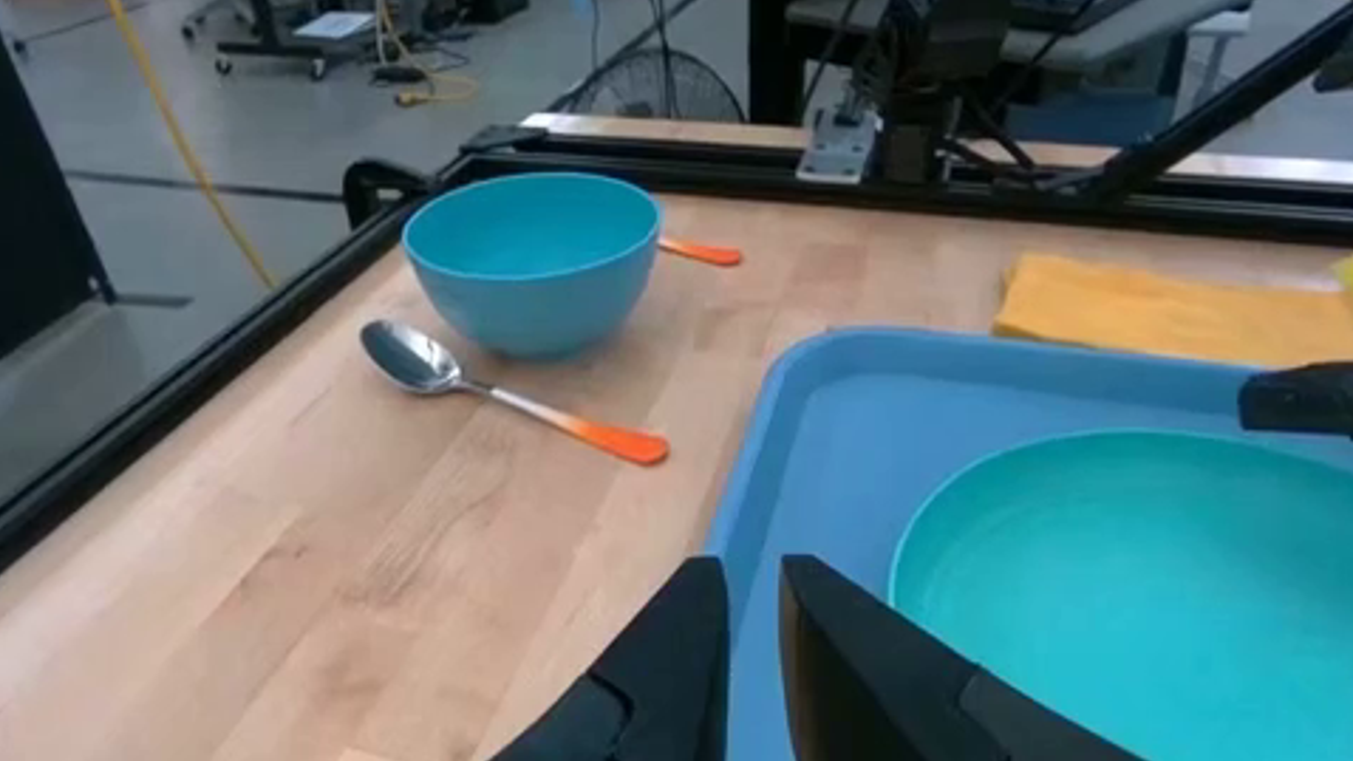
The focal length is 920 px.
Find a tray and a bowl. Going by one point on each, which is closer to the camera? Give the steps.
Tray: at (890, 403), depth: about 49.9 cm
Bowl: at (530, 244), depth: about 60.5 cm
Depths: 49.9 < 60.5
Closer to the camera: tray
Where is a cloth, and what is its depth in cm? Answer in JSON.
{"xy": [1079, 304], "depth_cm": 56.6}
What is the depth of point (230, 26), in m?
4.763
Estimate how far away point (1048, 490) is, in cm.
40.5
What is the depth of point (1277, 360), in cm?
50.8
